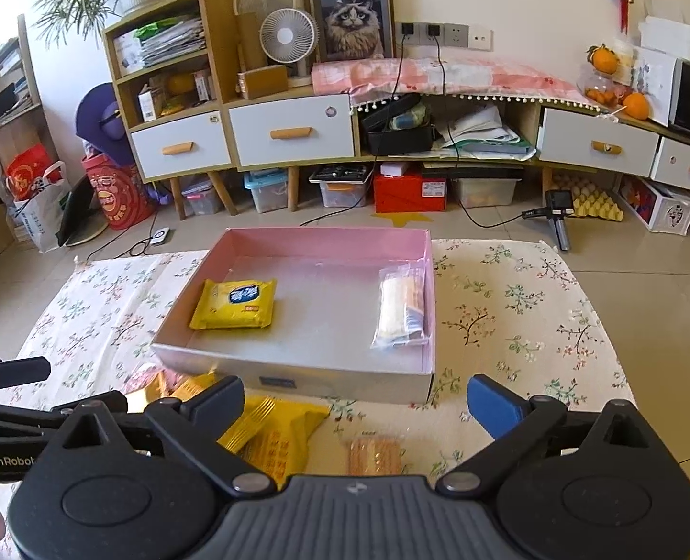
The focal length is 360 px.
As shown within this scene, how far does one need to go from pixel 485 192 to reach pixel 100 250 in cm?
145.1

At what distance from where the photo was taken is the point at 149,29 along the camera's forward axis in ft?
2.469

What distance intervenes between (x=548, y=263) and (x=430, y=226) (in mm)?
663

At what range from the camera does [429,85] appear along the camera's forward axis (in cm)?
85.8

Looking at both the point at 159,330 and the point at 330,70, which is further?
the point at 330,70

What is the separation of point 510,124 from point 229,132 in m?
0.889

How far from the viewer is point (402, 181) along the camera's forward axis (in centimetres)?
106.1

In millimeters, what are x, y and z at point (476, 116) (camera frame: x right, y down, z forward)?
(392, -500, 946)

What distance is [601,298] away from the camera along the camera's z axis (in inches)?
30.10

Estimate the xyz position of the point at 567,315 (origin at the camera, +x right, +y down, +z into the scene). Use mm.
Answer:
(239, 36, 328)

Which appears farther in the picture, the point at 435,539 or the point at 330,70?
the point at 330,70

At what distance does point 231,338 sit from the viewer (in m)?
0.350

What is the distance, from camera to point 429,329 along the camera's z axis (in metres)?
0.290

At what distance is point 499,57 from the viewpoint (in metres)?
0.981

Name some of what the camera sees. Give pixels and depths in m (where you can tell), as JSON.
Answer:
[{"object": "yellow snack pack", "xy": [234, 302], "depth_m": 0.353}, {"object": "pink box", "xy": [330, 238], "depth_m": 0.420}, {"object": "clear-wrapped wafer pack", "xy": [402, 310]}, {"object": "small orange cracker pack", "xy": [375, 454], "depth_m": 0.227}]

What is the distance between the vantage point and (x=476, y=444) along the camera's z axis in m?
0.241

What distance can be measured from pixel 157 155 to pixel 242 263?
889 millimetres

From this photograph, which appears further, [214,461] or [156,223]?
[156,223]
